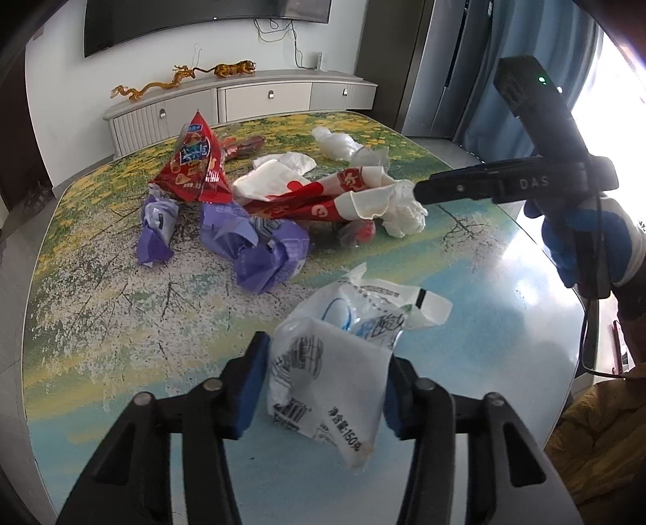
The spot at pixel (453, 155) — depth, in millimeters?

1647 mm.

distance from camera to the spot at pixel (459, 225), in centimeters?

23.8 cm.

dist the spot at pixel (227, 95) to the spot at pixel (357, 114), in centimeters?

102.3 cm.

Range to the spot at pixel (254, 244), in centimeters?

12.0 cm.

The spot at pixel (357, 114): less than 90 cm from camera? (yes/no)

Yes.

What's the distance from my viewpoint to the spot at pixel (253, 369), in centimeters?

9.1 cm.

